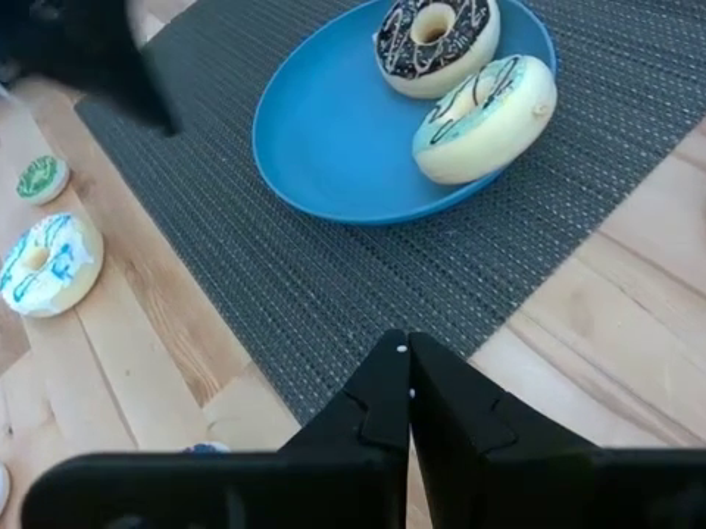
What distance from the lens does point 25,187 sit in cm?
44.5

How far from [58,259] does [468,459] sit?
1.224 ft

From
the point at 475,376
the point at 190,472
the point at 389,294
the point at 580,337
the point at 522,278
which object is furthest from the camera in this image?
the point at 389,294

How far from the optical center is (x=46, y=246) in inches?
14.33

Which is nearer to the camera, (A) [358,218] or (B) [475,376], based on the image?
(B) [475,376]

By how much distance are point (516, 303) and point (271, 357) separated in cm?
14.5

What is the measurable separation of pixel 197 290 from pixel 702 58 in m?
0.357

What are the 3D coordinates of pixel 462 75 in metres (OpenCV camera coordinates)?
(0.071, -0.122, 0.307)

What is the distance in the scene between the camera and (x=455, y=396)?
0.239 ft

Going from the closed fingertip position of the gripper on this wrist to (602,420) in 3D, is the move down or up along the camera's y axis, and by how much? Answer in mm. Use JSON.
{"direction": "down", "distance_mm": 53}

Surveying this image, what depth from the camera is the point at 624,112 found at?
28.4cm

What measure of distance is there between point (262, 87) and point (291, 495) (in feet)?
1.392

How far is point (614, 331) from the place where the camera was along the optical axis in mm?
233

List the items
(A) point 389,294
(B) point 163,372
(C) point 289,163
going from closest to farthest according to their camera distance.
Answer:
(A) point 389,294 < (B) point 163,372 < (C) point 289,163

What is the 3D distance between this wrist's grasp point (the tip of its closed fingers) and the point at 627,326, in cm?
17.5

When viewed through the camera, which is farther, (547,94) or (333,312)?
(333,312)

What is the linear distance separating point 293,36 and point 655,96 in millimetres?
302

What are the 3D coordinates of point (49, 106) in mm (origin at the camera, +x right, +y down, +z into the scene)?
(-345, -180, 542)

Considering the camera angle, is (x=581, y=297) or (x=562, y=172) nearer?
(x=581, y=297)

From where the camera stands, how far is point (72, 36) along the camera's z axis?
215 millimetres

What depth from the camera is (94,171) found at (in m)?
0.445

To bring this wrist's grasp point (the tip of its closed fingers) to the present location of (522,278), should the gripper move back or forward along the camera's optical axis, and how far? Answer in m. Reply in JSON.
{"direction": "forward", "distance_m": 0.148}

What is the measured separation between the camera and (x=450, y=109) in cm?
26.9

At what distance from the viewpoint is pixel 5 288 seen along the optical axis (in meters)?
0.360

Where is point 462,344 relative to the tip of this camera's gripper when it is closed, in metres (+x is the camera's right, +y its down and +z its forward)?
(0.046, 0.024, 0.143)

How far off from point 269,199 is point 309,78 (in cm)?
10.2

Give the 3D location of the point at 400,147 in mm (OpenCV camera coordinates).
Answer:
(32, -78, 320)
